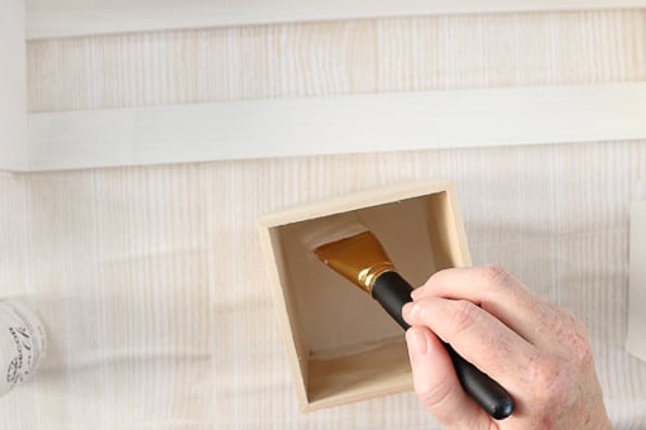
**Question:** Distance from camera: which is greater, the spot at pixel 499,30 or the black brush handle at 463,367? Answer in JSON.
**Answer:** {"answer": "spot at pixel 499,30"}

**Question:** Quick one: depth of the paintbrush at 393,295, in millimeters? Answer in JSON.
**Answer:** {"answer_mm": 556}

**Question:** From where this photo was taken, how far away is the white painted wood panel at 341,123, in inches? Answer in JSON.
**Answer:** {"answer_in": 25.9}

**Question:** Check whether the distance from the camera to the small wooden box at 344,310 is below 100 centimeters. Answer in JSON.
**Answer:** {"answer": true}

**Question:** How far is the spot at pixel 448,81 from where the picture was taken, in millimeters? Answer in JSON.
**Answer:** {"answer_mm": 666}

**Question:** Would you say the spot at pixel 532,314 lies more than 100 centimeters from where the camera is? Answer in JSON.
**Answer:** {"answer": false}

